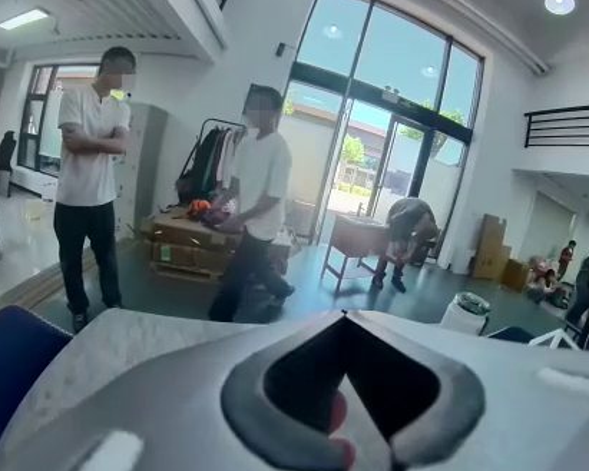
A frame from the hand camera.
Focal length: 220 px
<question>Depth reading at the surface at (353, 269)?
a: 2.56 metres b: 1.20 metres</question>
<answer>a</answer>
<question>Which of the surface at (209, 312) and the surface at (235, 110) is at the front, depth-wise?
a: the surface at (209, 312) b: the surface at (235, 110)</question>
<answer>a</answer>
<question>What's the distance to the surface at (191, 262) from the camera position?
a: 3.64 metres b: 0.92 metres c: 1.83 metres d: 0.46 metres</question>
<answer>c</answer>
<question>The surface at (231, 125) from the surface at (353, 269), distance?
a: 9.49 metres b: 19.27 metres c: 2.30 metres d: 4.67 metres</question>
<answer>c</answer>
